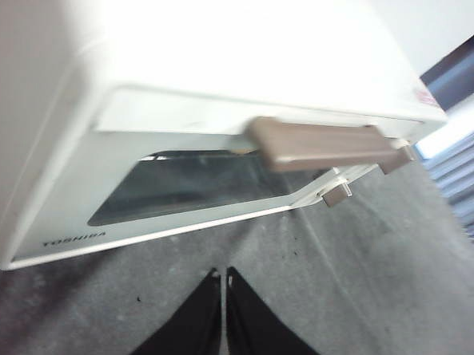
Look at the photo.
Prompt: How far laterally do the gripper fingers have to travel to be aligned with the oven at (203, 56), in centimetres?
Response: 0.8 to the left

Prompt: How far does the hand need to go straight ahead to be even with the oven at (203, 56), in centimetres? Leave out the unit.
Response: 3.7

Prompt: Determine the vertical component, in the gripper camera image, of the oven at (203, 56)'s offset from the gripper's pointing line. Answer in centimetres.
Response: 7.2 up

